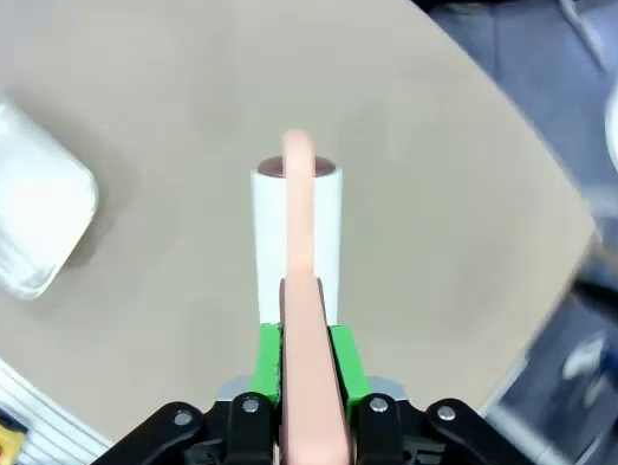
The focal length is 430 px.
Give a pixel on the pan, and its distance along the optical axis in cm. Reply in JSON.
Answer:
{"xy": [10, 205], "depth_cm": 35.9}

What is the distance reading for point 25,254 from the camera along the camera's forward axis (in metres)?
0.36

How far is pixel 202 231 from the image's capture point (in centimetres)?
40.5

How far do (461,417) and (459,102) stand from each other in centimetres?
41.6

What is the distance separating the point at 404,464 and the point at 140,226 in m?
0.36

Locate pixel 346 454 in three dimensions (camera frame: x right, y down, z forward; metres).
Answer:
(0.009, 0.052, 0.092)

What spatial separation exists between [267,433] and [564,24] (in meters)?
1.93

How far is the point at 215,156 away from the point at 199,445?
337 mm

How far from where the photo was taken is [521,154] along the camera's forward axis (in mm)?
470

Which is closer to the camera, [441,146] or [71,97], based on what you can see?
[71,97]

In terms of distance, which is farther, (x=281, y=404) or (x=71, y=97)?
(x=71, y=97)

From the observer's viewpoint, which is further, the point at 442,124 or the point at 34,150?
the point at 442,124

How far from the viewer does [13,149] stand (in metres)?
0.32

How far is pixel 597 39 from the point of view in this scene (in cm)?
141.5

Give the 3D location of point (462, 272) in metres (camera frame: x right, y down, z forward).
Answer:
(0.176, 0.046, 0.471)

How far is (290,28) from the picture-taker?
1.305ft

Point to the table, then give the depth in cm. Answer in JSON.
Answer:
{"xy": [176, 47], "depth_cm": 37.8}

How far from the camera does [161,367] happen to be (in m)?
0.41

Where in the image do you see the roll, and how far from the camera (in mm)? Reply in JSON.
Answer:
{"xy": [327, 236], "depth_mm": 192}

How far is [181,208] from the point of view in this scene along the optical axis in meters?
0.40
